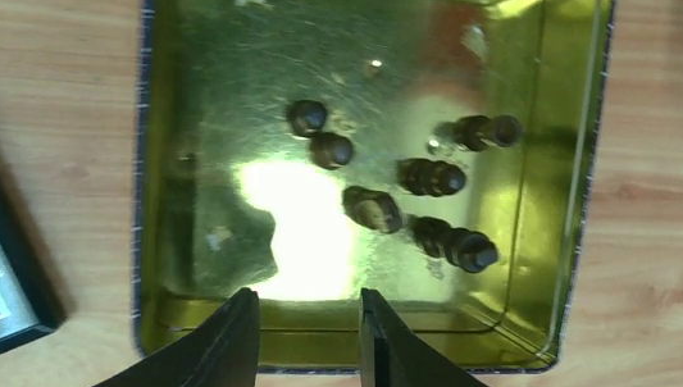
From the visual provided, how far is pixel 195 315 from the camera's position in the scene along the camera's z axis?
0.746ft

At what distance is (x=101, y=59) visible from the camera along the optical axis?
0.224 metres

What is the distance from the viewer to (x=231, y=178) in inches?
9.31

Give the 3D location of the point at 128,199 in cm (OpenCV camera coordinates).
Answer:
(-8.9, 0.3, 23.0)

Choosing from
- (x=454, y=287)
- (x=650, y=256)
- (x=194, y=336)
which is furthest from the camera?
(x=650, y=256)

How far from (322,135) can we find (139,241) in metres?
0.092

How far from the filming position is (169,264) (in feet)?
0.741

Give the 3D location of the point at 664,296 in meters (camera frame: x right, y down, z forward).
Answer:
(0.175, 0.056, 0.297)

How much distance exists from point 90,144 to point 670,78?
0.919 feet

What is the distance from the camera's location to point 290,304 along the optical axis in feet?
0.810

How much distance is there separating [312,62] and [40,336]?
0.158 m

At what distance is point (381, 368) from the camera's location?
9.1 centimetres

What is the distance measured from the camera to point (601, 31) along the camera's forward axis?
215 mm

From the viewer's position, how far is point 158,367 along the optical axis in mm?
88

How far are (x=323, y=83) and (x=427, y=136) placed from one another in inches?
2.09

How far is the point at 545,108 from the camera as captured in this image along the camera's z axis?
0.817ft

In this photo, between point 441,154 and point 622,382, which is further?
point 622,382

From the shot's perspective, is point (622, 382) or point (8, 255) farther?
point (622, 382)

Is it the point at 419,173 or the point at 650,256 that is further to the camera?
the point at 650,256

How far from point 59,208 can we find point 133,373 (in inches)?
6.40

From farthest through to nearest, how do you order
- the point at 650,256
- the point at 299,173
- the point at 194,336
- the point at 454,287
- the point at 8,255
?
the point at 650,256
the point at 454,287
the point at 299,173
the point at 8,255
the point at 194,336

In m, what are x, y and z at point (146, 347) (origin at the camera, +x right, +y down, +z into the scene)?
(-0.066, 0.052, 0.182)
